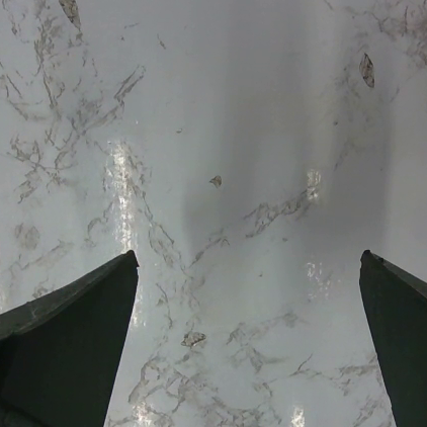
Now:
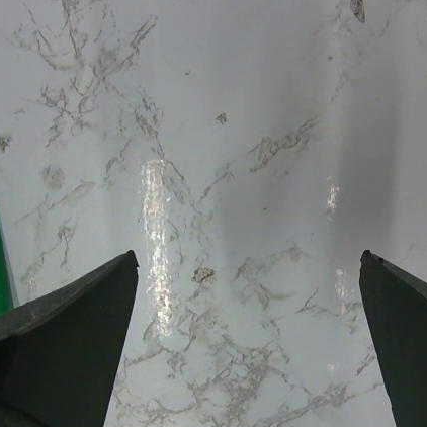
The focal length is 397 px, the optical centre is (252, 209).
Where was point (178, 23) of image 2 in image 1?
[169, 77]
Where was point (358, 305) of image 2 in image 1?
[353, 369]
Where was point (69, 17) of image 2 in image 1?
[42, 62]
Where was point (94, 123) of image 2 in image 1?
[73, 181]
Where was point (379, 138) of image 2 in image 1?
[383, 207]
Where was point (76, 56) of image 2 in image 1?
[51, 106]
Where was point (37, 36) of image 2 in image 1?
[5, 82]
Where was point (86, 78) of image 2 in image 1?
[63, 131]
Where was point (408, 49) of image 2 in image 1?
[417, 117]
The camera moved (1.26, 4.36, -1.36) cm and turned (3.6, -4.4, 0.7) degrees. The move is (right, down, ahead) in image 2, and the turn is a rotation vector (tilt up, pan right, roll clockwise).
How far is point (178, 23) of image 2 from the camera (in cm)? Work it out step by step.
Same point in image 1: (169, 77)
Lens distortion: small
Corrected for the turn = (169, 77) rotated by (-3.6, 4.4, -0.7) degrees = (200, 106)
Disparity in y = 106 − 23 = 83 px
Pixels from centre = 106 − 209 = -103 px
Depth = (focal length × move down − pixels from centre × move ahead) / disparity = (397 × 4.36 − (-103) × (-1.36)) / 83 = (1730.92 − 140.08) / 83 = 1590.84 / 83 = 19.2 cm
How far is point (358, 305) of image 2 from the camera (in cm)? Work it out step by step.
Same point in image 1: (353, 369)
Lens distortion: small
Corrected for the turn = (353, 369) rotated by (-3.6, 4.4, -0.7) degrees = (392, 401)
Disparity in y = 401 − 305 = 96 px
Pixels from centre = 401 − 209 = 192 px
Depth = (focal length × move down − pixels from centre × move ahead) / disparity = (397 × 4.36 − 192 × (-1.36)) / 96 = (1730.92 − (-261.12)) / 96 = 1992.04 / 96 = 20.8 cm
